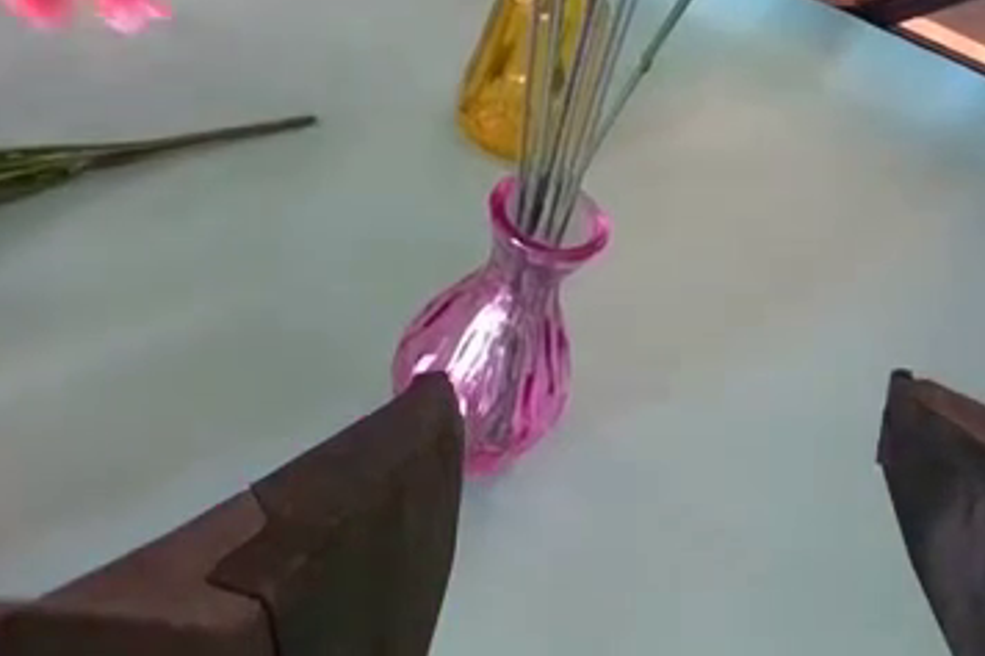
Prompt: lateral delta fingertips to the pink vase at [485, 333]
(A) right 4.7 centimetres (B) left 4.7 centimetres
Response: (B)

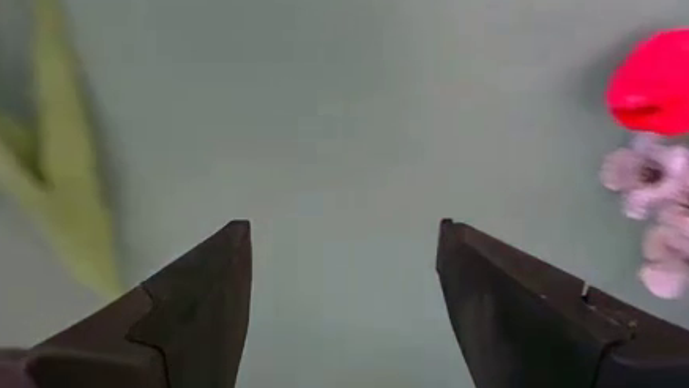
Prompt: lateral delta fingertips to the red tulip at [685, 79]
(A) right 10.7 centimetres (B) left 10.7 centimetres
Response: (A)

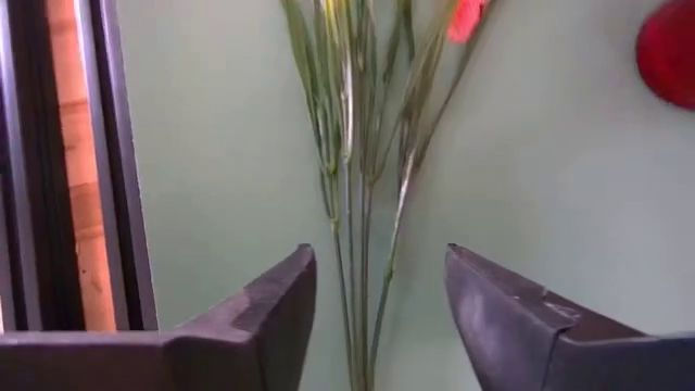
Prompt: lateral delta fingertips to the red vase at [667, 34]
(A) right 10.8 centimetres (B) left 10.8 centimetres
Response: (A)

